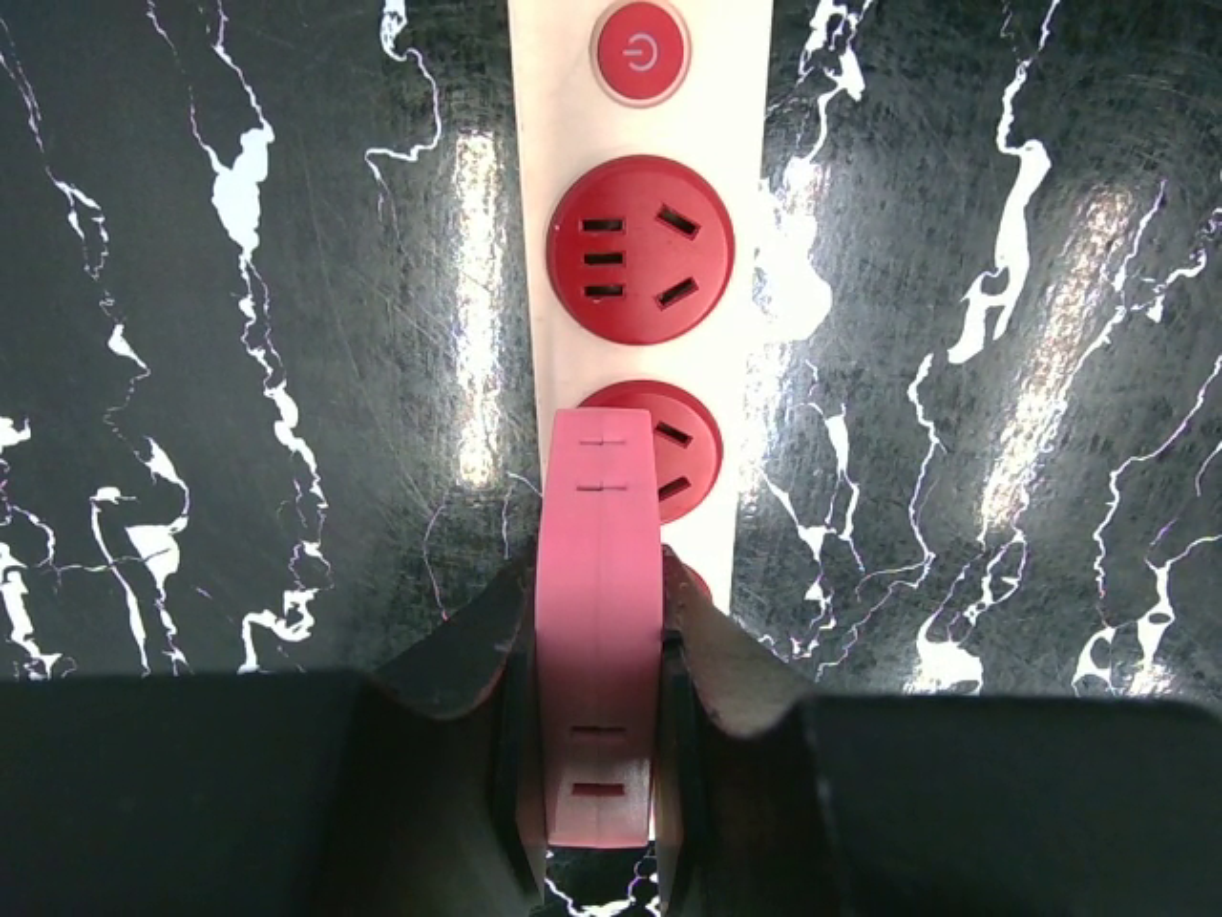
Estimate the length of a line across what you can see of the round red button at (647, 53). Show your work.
Actual size ≈ 1.7 cm
Opposite edges: (594, 53), (690, 53)
Size in pixels = 690 - 594 = 96 px
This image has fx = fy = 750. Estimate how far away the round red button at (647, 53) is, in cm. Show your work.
Depth = focal length · actual size / size in pixels = 750 · 1.7 / 96 = 13.3 cm
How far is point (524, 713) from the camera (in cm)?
8.2
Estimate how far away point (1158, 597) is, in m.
0.22
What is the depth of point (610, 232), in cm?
14.3
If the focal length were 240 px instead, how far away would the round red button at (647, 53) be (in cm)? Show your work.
Depth = focal length · actual size / size in pixels = 240 · 1.7 / 96 = 4.2 cm
